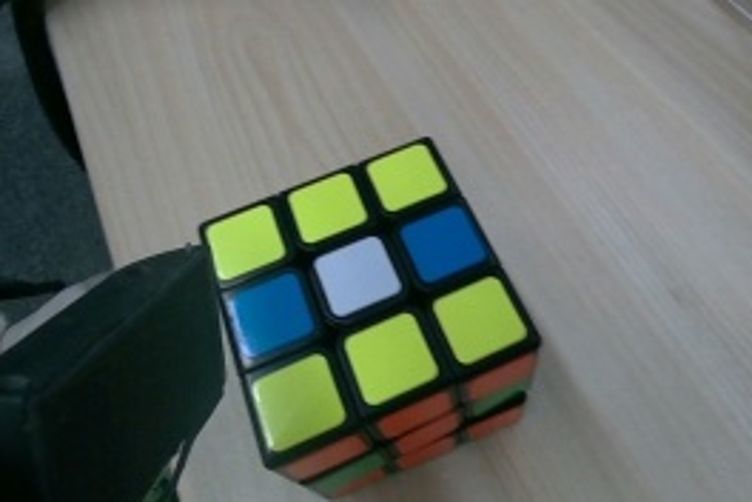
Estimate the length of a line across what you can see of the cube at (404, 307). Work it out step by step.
Real size ≈ 5.6 cm
Edge pixels: (237, 372), (503, 270)
Size in the image = √((503 - 237)² + (372 - 270)²) = 285 px
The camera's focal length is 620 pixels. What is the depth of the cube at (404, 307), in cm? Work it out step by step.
Depth = focal length × real size / size in the image = 620 × 5.6 / 285 = 12.2 cm
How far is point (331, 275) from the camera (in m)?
0.128
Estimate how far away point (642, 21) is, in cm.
24.2
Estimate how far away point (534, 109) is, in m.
0.221
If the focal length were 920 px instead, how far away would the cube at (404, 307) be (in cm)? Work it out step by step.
Depth = focal length × real size / size in the image = 920 × 5.6 / 285 = 18.1 cm
